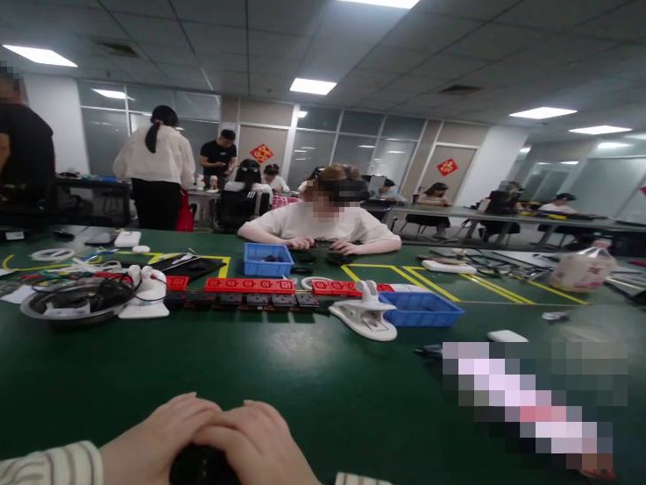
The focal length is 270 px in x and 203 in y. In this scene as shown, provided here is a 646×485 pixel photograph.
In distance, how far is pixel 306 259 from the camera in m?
0.91

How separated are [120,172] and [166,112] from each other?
649mm

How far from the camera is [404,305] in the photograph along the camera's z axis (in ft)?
2.16

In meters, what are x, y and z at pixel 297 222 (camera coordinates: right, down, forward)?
(-0.118, -0.111, 1.179)

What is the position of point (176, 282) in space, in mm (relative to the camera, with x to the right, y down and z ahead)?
(-309, 112, 528)

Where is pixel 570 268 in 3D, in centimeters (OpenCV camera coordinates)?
(73.0, 10.9, 100.1)

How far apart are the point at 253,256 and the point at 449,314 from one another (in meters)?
0.54

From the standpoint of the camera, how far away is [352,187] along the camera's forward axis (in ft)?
3.29

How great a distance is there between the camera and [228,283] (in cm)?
55.6

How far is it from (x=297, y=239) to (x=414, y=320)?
1.690 ft

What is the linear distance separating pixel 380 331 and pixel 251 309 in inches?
9.70

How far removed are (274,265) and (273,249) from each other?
0.616 feet

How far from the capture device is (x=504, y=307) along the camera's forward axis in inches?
31.01

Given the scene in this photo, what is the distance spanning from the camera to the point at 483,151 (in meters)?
7.02

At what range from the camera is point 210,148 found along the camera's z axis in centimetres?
335.7

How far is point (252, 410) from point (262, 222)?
38.50 inches

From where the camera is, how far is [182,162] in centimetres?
183.1

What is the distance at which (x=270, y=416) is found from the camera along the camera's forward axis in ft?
0.76
